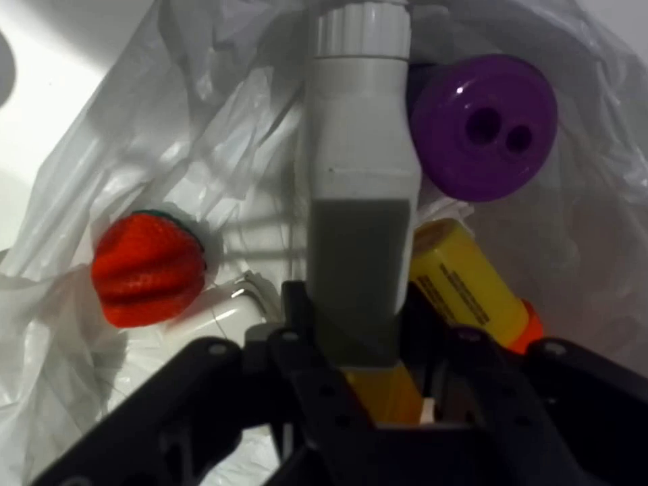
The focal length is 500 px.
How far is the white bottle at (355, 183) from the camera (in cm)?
13.5
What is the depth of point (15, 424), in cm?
17.2
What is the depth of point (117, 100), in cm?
15.4
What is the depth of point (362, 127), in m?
0.13
